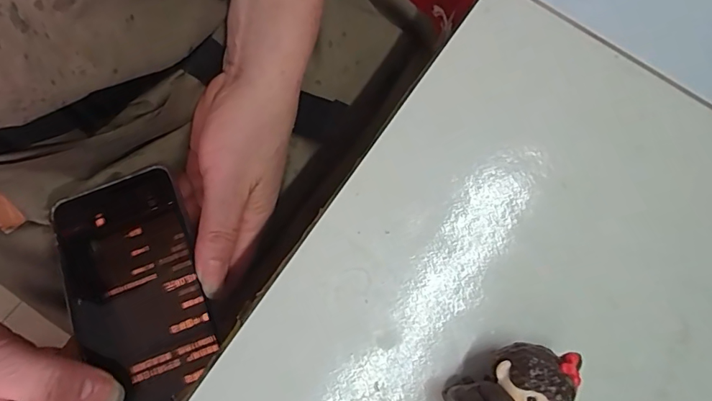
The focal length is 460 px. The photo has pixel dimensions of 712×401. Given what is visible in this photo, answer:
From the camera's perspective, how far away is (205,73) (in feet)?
0.874

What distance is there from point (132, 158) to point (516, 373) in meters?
0.231

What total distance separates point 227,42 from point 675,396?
0.262 meters

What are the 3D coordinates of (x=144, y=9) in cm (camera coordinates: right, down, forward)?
(-9.7, -8.7, 19.9)

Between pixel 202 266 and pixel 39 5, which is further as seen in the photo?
pixel 202 266

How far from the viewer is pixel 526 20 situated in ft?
0.733

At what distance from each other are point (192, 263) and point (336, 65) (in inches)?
6.03

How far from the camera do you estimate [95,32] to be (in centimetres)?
18.2

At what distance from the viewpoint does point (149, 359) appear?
230 mm

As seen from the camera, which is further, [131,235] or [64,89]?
[131,235]

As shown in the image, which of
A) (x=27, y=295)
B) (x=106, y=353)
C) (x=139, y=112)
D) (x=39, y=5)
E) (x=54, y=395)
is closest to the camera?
(x=39, y=5)

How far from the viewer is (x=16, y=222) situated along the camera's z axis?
257 millimetres

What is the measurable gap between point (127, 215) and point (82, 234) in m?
0.027

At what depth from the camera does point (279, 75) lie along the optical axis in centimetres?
24.3

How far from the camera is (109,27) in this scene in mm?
187

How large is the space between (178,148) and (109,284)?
91mm

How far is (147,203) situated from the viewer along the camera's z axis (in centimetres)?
25.8

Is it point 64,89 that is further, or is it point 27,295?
point 27,295

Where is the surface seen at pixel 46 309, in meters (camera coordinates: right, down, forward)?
(-0.208, 0.073, 0.284)

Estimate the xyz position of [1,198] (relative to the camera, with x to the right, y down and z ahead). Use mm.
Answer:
(-213, -1, 250)

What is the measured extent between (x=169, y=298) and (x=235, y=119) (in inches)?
4.10

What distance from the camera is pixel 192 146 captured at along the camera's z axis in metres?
0.281

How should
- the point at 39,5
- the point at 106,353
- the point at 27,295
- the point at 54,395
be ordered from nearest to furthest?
the point at 39,5, the point at 54,395, the point at 106,353, the point at 27,295
